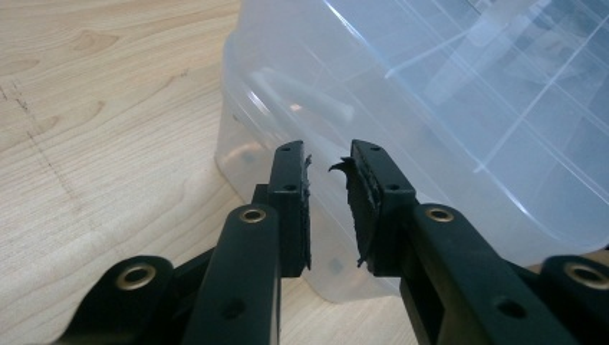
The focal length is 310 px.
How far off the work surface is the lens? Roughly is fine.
244mm.
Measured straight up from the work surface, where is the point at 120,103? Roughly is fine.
0mm.
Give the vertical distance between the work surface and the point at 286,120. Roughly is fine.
112mm.
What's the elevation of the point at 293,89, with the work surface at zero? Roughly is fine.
120mm.
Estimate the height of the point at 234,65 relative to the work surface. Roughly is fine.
108mm.
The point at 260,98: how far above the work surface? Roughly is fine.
109mm.
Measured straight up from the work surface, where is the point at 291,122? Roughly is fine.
112mm.
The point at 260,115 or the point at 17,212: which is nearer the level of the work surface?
The point at 17,212.
